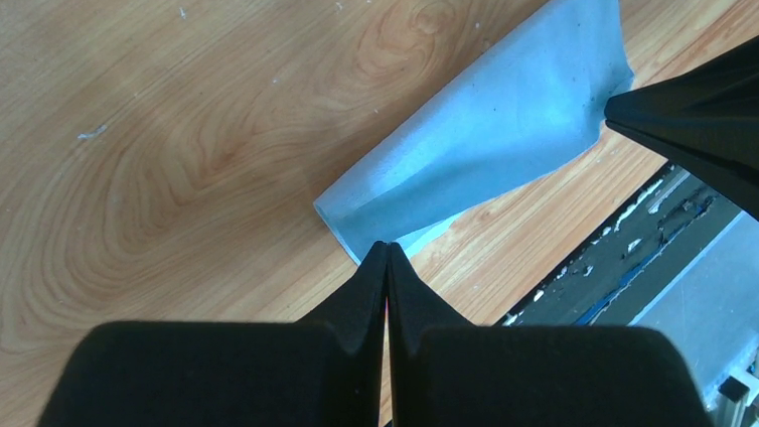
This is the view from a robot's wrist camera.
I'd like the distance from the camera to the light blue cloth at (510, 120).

17.1 centimetres.

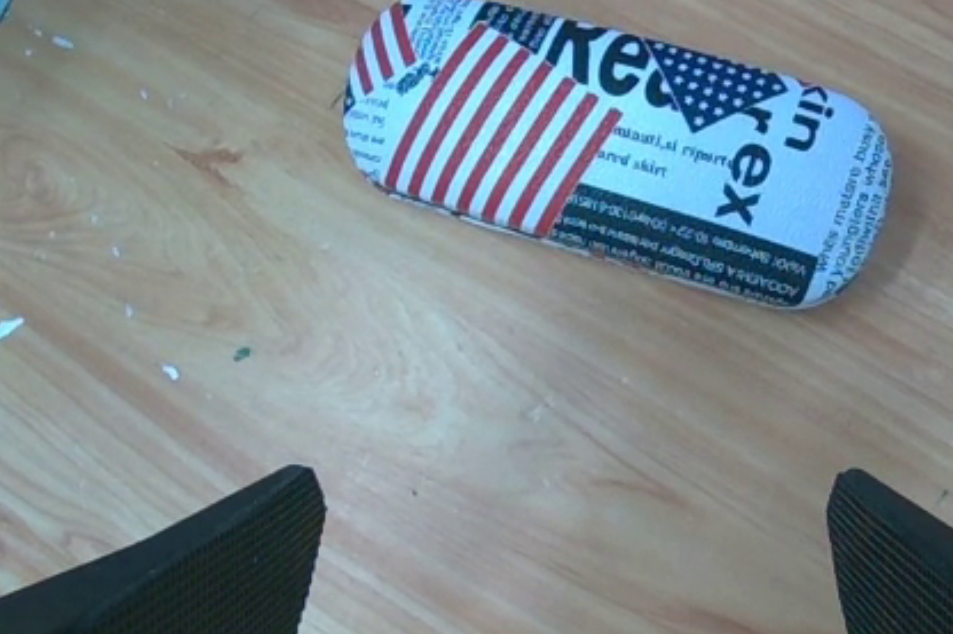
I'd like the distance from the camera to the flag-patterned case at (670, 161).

26.3 centimetres.

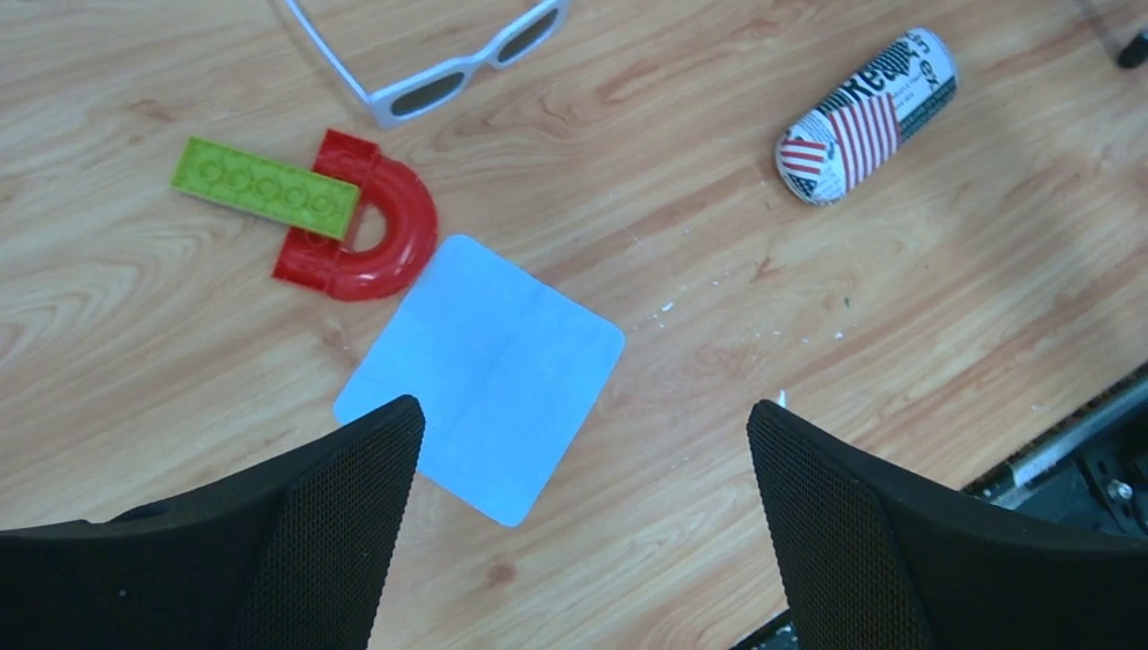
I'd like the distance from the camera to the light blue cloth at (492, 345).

37.0 centimetres.

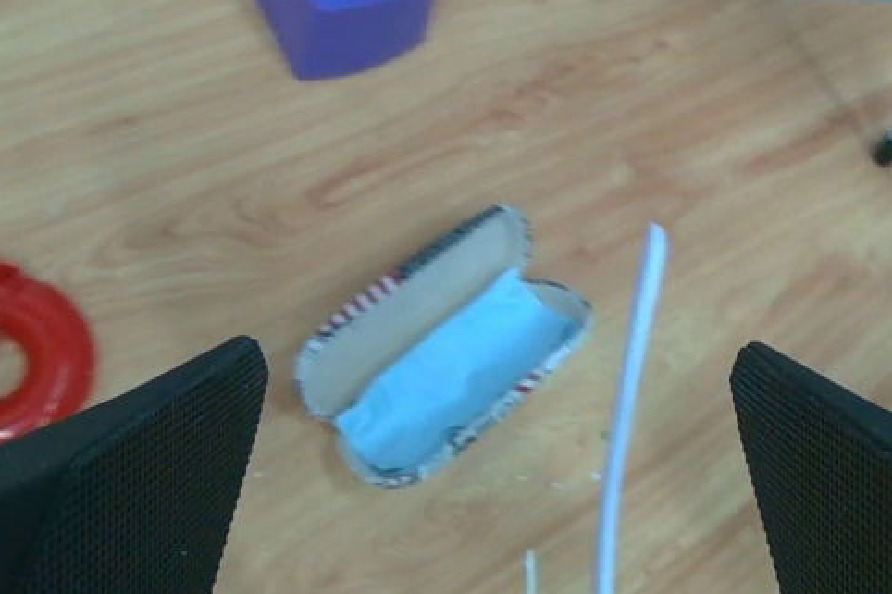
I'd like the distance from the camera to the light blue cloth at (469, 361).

45.6 centimetres.

